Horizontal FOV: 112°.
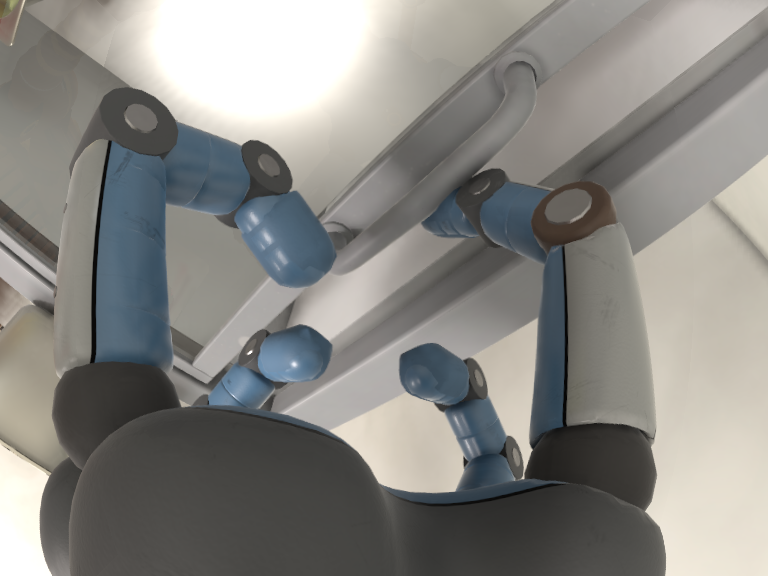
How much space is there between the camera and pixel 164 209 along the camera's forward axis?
0.07 m

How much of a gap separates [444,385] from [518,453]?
0.198 ft

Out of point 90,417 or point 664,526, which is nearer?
point 90,417

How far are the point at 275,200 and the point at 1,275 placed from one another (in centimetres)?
34.2

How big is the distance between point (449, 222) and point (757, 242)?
841mm

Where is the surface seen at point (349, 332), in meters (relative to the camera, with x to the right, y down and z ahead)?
(-0.025, 0.033, 0.289)

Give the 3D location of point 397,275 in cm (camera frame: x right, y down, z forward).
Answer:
(0.9, -0.9, 27.1)

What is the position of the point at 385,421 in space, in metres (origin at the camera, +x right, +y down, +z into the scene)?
(0.005, 0.437, 1.240)

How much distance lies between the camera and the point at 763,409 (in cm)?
42.2

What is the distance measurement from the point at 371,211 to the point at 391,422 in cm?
112.5

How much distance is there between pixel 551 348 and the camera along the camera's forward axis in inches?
2.64

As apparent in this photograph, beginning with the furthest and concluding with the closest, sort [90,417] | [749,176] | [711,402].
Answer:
[711,402], [749,176], [90,417]

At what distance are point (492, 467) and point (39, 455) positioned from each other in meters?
0.31

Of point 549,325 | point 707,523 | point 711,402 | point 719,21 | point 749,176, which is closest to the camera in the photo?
point 549,325

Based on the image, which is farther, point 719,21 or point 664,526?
point 664,526

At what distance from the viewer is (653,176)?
6.23 inches

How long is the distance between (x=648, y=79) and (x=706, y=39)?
49mm

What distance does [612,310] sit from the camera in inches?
2.50

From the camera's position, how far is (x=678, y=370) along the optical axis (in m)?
0.60

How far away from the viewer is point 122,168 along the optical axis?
62mm

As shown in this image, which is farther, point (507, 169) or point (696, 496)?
point (696, 496)

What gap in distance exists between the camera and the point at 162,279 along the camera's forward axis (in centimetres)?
6.4

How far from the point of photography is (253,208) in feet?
0.34
